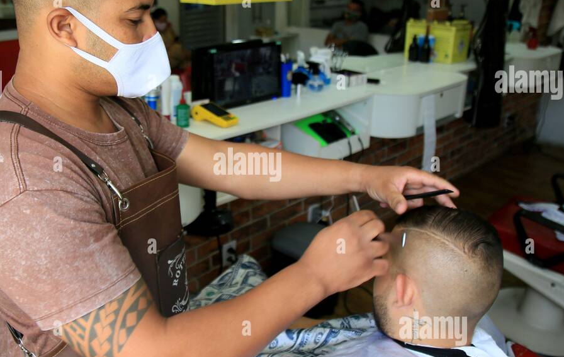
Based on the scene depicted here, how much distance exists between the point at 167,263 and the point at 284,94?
1.81 metres

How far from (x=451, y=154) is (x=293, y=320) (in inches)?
148

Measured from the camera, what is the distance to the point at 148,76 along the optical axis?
1.09 meters

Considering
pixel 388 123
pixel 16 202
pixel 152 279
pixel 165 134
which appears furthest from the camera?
pixel 388 123

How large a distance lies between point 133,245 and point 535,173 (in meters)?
4.56

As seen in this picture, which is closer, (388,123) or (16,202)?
(16,202)

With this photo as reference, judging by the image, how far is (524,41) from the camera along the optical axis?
16.7 feet

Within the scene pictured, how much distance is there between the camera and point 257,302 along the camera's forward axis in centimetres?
91

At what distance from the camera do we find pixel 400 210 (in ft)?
3.94

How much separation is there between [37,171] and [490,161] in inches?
189

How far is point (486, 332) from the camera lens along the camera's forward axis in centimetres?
159

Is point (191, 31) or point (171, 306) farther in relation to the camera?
point (191, 31)

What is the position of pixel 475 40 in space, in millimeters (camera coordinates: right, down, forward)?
(1343, -956, 3995)

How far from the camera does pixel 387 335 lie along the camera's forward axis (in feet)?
4.83

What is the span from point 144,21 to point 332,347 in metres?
1.05

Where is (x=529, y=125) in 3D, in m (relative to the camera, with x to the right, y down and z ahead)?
(2.40, -0.51, 5.58)

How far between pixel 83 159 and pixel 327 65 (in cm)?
230

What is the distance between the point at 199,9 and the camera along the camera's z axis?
5890 millimetres

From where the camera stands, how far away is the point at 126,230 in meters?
1.01

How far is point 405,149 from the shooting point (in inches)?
156

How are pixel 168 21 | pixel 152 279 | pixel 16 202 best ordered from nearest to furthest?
pixel 16 202
pixel 152 279
pixel 168 21

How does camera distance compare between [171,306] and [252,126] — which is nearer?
[171,306]

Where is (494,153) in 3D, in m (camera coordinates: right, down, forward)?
(1.89, -0.22, 5.10)
